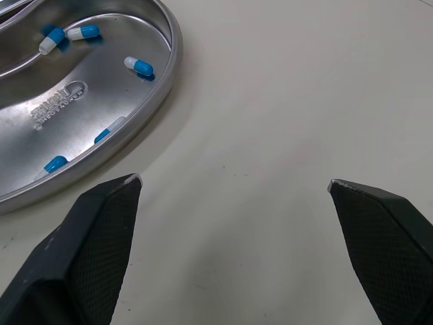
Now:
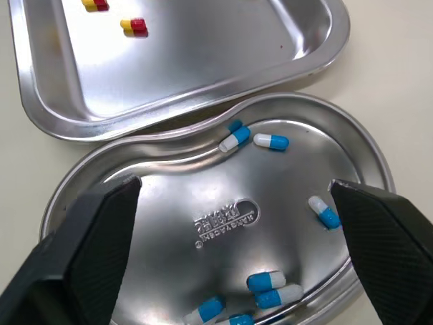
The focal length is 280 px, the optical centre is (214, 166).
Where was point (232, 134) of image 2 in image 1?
[47, 37]
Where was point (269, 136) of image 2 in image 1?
[78, 28]
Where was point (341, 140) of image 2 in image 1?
[141, 13]
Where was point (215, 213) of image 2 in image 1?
[47, 100]
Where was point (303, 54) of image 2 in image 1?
out of view
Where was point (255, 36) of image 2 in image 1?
out of view
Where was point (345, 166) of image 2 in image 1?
[151, 32]
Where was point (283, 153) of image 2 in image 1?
[98, 40]
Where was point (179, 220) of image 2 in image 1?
[16, 116]
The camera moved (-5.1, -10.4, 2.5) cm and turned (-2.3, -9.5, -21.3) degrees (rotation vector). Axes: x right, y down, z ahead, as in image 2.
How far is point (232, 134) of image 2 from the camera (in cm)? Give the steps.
Same point in image 1: (47, 37)
Lens distortion: small
Corrected for the turn = (47, 37) rotated by (2.3, 9.5, 21.3) degrees = (157, -9)
Shift in y = -9 - 134 = -143 px
Pixels from centre = -9 - 166 = -175 px
Depth = (focal length * move down - pixels from centre * move ahead) / shift = (280 * (-10.4) - (-175) * 2.5) / (-143) = (-2912 - (-437.5)) / (-143) = -2474.5 / (-143) = 17.3 cm
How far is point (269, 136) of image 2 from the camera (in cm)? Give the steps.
Same point in image 1: (78, 28)
Lens distortion: small
Corrected for the turn = (78, 28) rotated by (2.3, 9.5, 21.3) degrees = (186, -10)
Shift in y = -10 - 136 = -146 px
Pixels from centre = -10 - 166 = -176 px
Depth = (focal length * move down - pixels from centre * move ahead) / shift = (280 * (-10.4) - (-176) * 2.5) / (-146) = (-2912 - (-440)) / (-146) = -2472 / (-146) = 16.9 cm
